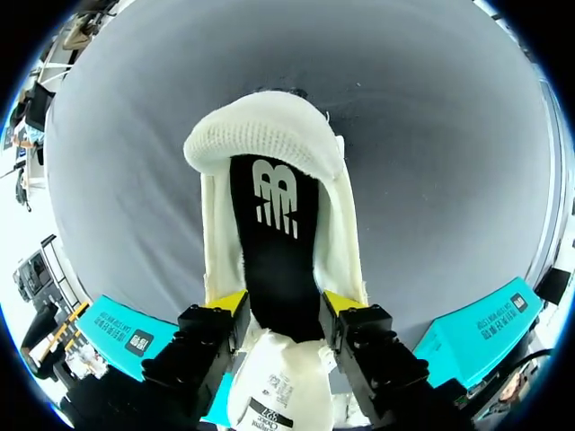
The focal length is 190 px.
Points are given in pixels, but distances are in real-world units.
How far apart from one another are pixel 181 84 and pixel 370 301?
0.32 meters

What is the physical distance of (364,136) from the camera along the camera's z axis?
0.14 meters

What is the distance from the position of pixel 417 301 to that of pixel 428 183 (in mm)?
161

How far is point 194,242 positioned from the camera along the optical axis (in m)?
0.19

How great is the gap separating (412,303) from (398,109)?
0.24 metres

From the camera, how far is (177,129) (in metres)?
0.15

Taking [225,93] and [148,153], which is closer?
[225,93]

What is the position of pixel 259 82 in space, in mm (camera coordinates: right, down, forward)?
(-23, -119, 132)

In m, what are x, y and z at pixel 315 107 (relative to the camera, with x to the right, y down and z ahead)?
(0.025, -0.093, 0.136)

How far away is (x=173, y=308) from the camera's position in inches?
9.65

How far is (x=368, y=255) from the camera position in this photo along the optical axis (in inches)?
7.05

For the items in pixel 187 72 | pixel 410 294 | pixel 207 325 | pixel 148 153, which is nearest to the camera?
pixel 207 325

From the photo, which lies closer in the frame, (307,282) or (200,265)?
(307,282)

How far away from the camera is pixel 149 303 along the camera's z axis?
256mm

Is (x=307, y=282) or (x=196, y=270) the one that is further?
(x=196, y=270)

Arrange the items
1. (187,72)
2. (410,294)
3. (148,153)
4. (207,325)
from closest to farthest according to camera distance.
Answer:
(207,325) → (187,72) → (148,153) → (410,294)

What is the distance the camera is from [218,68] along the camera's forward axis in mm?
127

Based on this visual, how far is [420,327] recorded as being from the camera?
21.8 centimetres

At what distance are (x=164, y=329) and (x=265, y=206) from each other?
318mm

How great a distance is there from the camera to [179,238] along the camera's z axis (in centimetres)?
19.4

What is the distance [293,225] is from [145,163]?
0.599ft

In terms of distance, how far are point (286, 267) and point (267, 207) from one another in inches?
1.96

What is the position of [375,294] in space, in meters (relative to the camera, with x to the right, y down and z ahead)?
(0.107, 0.088, 0.196)
